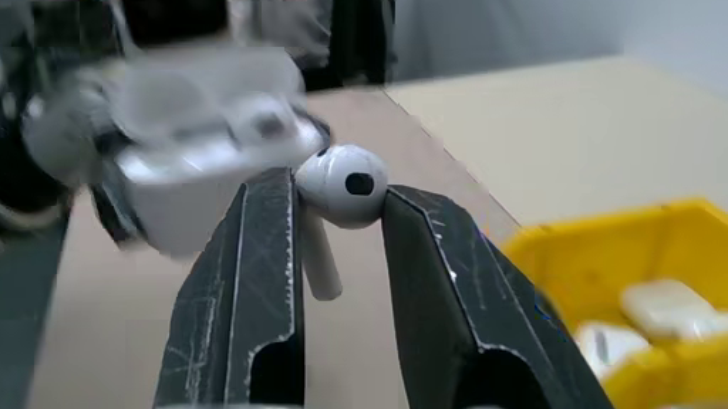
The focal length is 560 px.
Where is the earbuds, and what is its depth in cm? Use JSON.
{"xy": [340, 183], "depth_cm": 9.4}
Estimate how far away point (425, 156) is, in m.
0.569
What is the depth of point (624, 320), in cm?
35.6
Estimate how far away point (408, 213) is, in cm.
8.3
